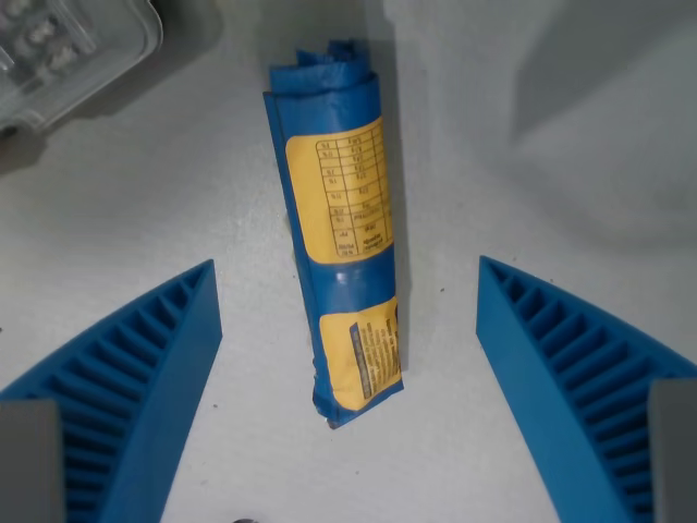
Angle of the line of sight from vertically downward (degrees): 27
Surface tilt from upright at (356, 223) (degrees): 83
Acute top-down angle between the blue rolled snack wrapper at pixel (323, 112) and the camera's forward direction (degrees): 7
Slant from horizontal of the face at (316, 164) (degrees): 16
